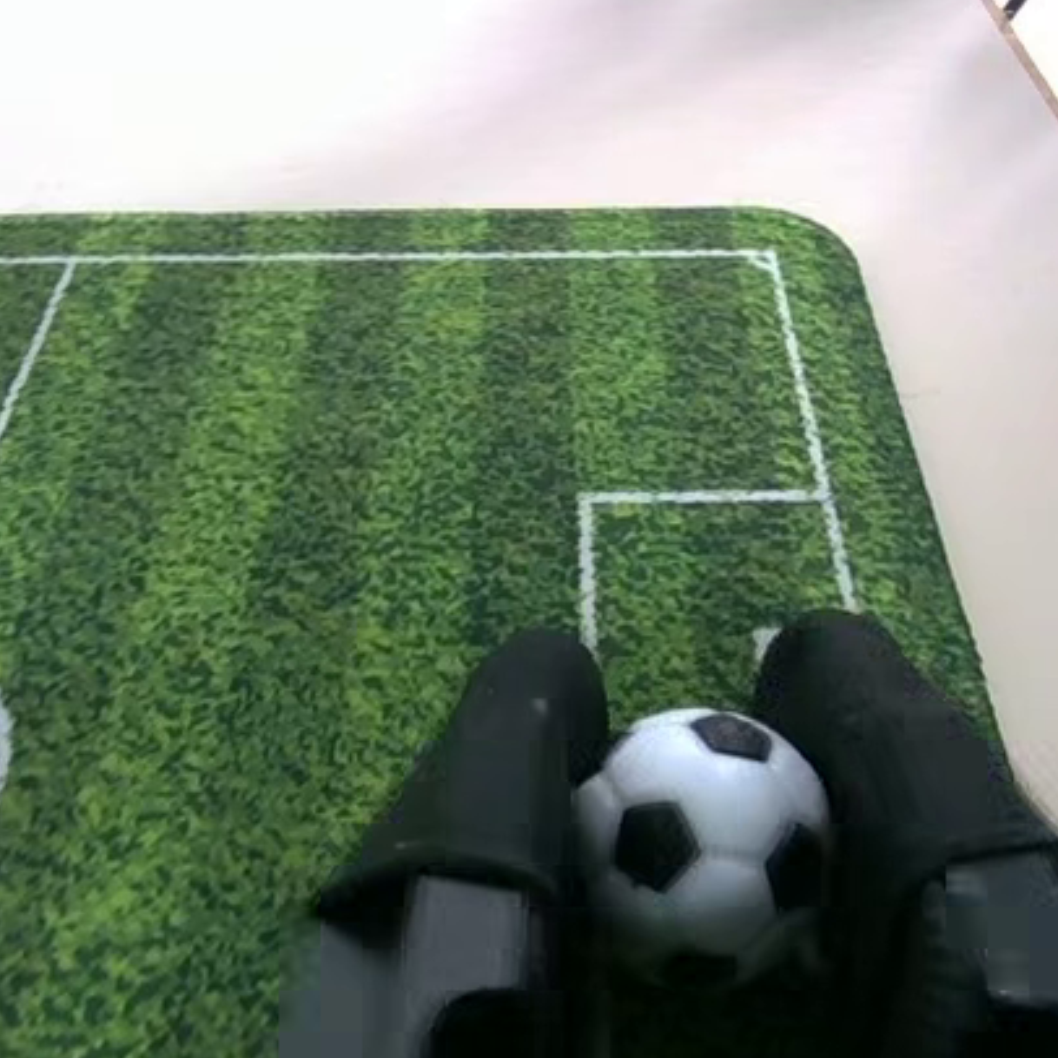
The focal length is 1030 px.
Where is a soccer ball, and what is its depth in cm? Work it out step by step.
Location: (702, 843)
Edges: (686, 955), (717, 709)
Apparent size = sqrt((717 - 686)^2 + (955 - 709)^2) = 248 px
Physical size: about 1.9 cm
Distance from the camera = focal length * physical size / apparent size = 1030 * 1.9 / 248 = 7.9 cm
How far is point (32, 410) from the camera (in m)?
0.137
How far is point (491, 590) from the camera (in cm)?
11.3
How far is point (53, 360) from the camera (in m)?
0.144
